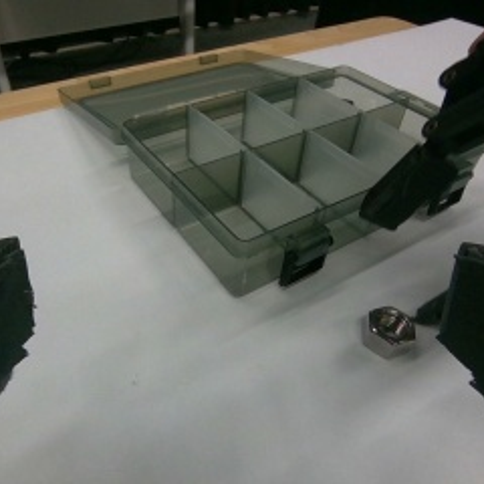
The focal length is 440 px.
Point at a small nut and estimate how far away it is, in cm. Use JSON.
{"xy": [388, 327], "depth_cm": 20.0}
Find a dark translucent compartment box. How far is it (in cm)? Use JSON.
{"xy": [261, 158], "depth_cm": 24.6}
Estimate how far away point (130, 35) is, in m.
2.093
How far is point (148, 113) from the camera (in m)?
0.283
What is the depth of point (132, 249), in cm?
25.2
